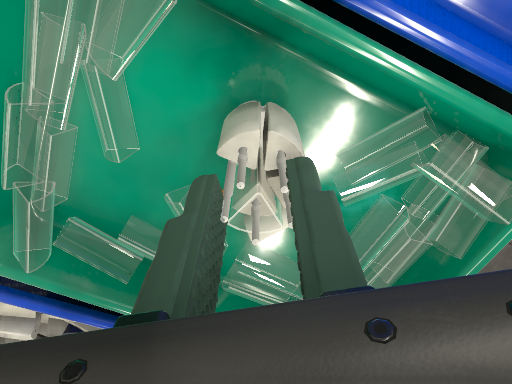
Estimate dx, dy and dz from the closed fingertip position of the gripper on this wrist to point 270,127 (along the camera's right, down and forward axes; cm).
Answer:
(0.6, -2.5, 0.4)

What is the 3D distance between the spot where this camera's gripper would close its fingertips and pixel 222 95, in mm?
83

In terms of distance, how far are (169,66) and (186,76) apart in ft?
0.034

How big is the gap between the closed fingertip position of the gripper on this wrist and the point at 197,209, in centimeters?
3.4

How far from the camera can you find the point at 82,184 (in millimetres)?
243

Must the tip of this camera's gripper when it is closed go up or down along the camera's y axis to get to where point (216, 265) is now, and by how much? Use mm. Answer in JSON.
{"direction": "down", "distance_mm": 26}

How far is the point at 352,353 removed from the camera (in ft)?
0.178

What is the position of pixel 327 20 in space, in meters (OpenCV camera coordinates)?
(0.030, -0.073, 0.158)

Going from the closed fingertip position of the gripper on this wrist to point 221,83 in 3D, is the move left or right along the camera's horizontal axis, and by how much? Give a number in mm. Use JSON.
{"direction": "left", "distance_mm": 19}

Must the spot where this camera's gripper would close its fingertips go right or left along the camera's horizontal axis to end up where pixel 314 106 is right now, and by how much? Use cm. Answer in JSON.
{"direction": "right", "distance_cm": 3.4}

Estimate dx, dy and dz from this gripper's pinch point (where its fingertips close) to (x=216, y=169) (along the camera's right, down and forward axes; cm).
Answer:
(-2.5, -1.2, 8.4)

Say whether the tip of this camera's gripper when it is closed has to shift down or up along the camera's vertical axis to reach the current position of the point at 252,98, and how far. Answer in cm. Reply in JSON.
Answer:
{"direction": "up", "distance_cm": 5.2}

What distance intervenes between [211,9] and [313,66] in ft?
0.200

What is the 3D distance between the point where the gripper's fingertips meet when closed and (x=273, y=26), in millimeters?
81

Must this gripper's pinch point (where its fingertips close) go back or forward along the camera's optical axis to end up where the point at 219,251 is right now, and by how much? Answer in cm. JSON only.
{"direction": "back", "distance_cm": 2.3}

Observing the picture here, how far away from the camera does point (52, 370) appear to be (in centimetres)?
6.4

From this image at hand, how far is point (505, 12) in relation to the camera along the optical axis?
0.626 ft

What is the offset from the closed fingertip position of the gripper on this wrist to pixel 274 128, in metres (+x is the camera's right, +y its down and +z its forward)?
(0.008, -0.025, 0.004)

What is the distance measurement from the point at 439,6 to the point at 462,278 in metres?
0.174

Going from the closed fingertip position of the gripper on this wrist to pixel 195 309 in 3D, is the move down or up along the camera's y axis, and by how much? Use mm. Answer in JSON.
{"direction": "down", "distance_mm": 31}
